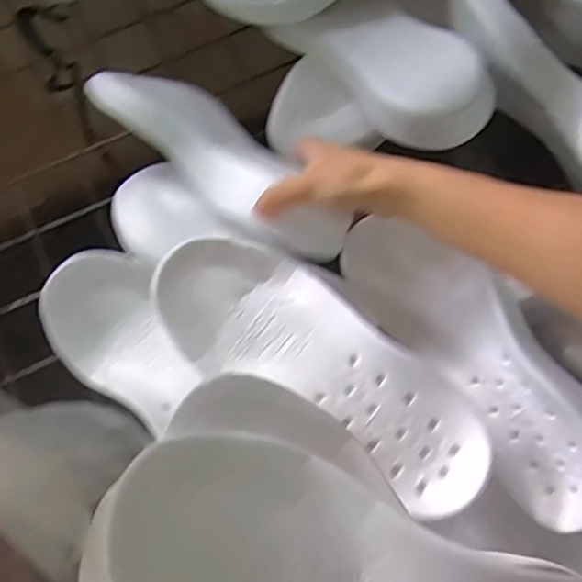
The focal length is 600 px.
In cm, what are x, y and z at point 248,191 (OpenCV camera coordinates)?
(-3.7, -8.5, 51.4)

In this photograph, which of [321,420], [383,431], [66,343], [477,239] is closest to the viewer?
[321,420]

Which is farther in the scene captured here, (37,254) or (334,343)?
(37,254)

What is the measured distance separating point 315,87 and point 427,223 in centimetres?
24.7

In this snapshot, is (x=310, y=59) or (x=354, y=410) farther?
(x=310, y=59)

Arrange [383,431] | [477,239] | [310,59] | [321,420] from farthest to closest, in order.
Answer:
[310,59] > [383,431] > [477,239] > [321,420]

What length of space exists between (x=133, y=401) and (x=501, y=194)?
0.333 metres

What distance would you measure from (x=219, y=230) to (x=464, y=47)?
26.2cm

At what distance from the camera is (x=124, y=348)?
0.538 meters

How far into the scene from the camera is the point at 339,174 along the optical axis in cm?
44.1

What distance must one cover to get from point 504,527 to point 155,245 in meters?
0.380

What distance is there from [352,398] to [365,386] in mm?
14

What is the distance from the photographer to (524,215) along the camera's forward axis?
0.372 m

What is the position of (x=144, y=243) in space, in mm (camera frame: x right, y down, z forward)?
(-134, -43, 551)

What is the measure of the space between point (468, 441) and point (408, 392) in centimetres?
5.5

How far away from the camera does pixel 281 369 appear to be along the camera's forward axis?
47.2 cm

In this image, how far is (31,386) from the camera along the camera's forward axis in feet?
1.837

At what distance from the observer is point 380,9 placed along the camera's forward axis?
0.585 metres

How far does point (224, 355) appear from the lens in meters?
0.479

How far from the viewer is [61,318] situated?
0.535 meters

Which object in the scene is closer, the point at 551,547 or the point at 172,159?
the point at 551,547

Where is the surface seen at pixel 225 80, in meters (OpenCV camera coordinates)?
(-0.073, -0.235, 0.671)

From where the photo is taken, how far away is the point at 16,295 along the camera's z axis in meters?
0.586
